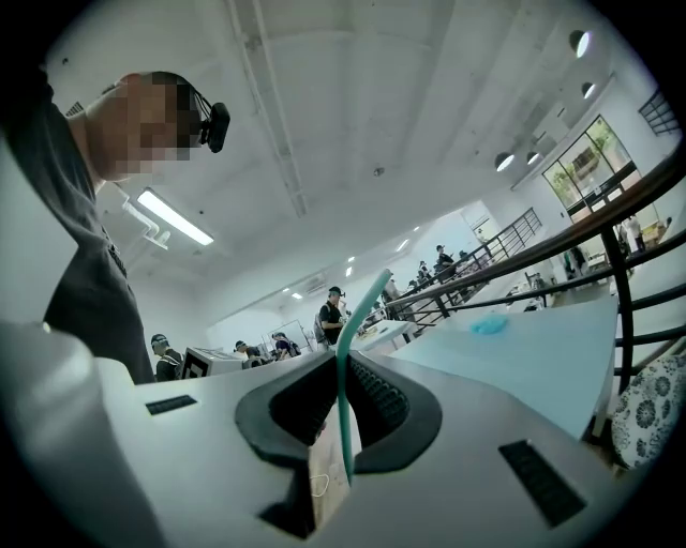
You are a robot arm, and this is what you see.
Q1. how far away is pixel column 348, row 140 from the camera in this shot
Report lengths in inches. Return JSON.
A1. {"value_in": 87.8}

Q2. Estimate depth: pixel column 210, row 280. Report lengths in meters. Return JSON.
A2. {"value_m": 2.858}

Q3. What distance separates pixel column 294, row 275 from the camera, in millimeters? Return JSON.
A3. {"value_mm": 3027}

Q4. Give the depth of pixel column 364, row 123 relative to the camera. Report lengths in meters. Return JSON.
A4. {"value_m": 2.020}

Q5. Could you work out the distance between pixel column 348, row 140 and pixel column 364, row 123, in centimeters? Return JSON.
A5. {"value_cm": 38.6}

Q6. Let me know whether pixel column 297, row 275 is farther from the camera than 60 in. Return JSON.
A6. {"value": true}

